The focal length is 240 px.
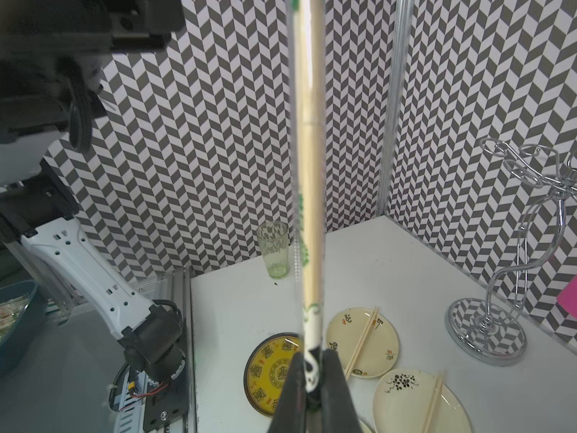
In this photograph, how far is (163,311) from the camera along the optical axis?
44.1 cm

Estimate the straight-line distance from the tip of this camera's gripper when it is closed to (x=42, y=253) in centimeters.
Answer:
42.4

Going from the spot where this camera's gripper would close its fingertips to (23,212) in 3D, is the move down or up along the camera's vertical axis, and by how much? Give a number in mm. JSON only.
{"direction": "up", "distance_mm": 58}

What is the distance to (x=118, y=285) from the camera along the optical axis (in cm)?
40.2

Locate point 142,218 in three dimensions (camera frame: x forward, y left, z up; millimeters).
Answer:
(654, 379, -8)

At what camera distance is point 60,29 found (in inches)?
4.92

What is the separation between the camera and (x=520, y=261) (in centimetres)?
49.8

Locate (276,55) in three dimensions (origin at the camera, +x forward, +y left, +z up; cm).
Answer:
(59.8, 2.5, 36.1)

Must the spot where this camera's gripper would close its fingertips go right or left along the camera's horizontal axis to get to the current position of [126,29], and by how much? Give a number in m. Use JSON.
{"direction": "left", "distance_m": 0.094}

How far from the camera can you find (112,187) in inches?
23.72

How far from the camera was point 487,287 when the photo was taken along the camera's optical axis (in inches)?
22.93

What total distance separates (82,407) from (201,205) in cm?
45.0

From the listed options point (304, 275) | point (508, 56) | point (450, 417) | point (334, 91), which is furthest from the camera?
point (334, 91)

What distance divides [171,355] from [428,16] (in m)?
0.925

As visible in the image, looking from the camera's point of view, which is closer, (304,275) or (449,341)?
(304,275)

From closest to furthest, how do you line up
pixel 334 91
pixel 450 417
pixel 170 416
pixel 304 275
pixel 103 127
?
pixel 304 275
pixel 450 417
pixel 170 416
pixel 103 127
pixel 334 91

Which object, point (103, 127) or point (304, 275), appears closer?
point (304, 275)

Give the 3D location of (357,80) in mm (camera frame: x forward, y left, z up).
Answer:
(692, -200, 359)

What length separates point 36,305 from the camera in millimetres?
589

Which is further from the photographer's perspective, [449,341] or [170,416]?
[449,341]

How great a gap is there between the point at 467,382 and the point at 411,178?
0.524 metres

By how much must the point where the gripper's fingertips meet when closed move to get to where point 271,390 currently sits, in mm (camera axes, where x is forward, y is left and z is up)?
(349, 38, -250)

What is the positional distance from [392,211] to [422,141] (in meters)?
0.269

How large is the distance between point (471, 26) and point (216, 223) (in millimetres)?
758

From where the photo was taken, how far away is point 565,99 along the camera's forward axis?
391 mm

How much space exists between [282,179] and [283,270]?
0.256 meters

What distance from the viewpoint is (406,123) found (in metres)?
0.732
